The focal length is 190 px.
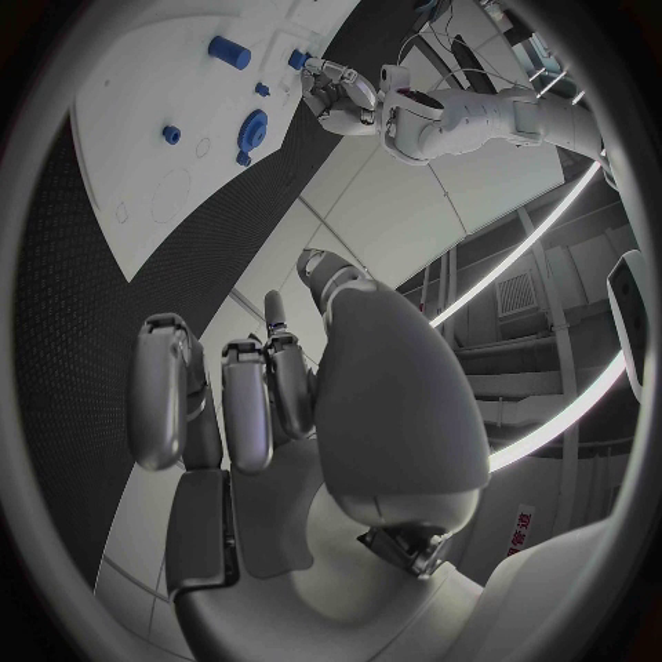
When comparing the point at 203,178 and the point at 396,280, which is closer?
the point at 203,178

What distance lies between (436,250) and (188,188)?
6.014 ft

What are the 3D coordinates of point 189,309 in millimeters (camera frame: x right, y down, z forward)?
(-396, -47, 449)

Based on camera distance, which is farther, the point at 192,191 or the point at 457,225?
the point at 457,225

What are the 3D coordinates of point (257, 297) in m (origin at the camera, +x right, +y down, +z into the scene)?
(-0.517, -0.196, 1.318)

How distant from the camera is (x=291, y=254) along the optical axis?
4.323 ft

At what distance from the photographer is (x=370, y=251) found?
5.046 feet

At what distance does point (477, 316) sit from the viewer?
2869mm

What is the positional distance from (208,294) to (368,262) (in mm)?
1346

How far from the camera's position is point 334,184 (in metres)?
1.09

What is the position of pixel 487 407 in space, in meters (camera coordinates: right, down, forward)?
(1.924, 0.744, 1.632)

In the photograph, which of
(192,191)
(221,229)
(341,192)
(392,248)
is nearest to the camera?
(192,191)

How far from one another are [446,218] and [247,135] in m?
1.70

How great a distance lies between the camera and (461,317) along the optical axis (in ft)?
10.64

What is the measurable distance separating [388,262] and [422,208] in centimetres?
49.6

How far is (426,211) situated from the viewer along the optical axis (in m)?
1.32

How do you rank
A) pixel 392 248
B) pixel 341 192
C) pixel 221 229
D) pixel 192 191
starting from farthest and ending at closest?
pixel 392 248 > pixel 341 192 > pixel 221 229 > pixel 192 191

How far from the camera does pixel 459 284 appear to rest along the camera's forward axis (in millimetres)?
3465

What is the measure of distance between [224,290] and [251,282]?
0.57m

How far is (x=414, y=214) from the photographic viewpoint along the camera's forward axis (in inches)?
53.34

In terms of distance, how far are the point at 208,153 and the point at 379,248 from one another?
5.031 ft

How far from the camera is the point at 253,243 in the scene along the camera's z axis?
2.543 feet

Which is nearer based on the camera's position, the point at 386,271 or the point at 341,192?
the point at 341,192
